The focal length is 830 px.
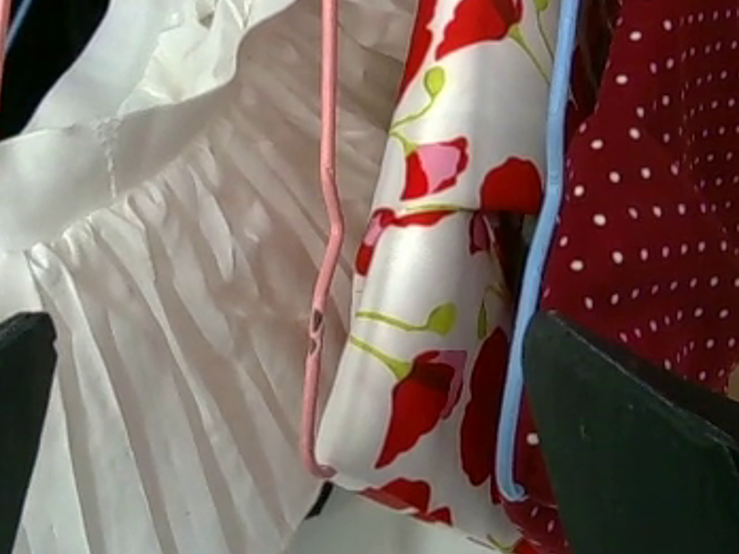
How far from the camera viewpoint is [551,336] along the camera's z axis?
5.46 inches

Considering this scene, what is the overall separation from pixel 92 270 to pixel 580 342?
0.21 meters

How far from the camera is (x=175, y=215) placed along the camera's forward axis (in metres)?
0.31

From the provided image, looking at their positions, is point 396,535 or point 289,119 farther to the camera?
point 396,535

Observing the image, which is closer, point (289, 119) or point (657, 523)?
point (657, 523)

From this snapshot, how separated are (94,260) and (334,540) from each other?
1.247 ft

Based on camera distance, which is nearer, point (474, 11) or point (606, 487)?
point (606, 487)

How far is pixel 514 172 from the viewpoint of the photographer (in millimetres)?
289

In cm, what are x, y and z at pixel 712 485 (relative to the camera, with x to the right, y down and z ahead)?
(3.4, 2.1, 8.8)

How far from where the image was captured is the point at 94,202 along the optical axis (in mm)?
296

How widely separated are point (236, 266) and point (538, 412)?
0.20 metres

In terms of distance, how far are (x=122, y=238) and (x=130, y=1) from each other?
0.358 ft

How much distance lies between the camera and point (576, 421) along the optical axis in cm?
12.7

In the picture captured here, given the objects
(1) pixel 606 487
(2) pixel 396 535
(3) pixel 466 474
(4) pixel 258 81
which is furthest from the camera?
(2) pixel 396 535

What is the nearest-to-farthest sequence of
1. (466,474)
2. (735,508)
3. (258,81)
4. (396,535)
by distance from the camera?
(735,508), (466,474), (258,81), (396,535)

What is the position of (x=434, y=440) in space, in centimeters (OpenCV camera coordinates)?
(2.0, 5.3, 27.7)

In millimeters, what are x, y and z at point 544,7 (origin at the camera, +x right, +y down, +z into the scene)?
(65, -101, 310)

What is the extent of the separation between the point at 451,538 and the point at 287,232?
1.052 ft

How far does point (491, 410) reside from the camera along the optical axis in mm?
295

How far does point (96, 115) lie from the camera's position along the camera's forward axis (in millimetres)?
305

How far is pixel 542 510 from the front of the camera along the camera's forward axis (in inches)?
11.06

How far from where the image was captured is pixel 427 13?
0.32 metres

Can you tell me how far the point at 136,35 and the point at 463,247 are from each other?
16.2cm
